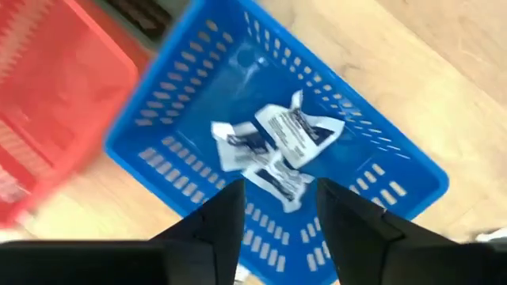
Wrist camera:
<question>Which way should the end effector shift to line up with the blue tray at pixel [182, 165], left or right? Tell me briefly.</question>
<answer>Looks like left.</answer>
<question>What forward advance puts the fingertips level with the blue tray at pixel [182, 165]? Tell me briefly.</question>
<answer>6.2 cm ahead.</answer>
